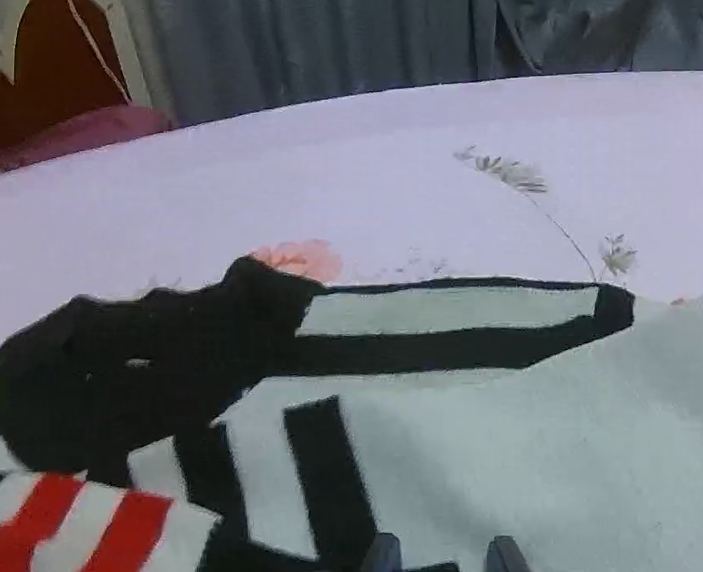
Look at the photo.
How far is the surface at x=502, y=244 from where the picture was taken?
The surface at x=502, y=244 sits about 26.4 cm away.
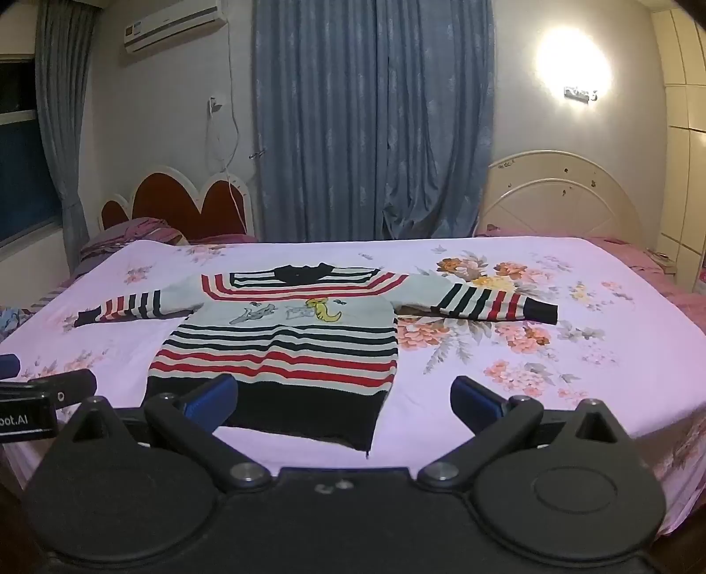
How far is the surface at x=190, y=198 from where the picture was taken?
The surface at x=190, y=198 sits about 202.1 cm away.
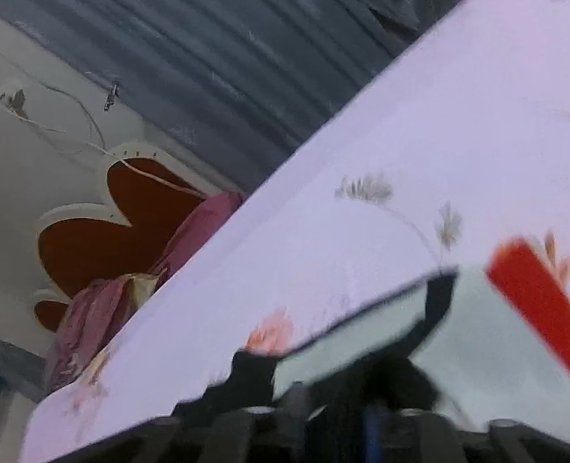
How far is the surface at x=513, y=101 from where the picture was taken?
The surface at x=513, y=101 sits about 23.7 cm away.
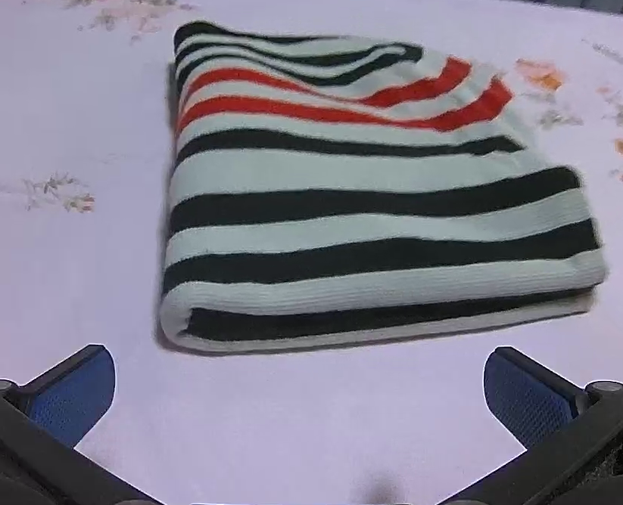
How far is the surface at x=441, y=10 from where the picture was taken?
The surface at x=441, y=10 sits about 62.0 cm away.
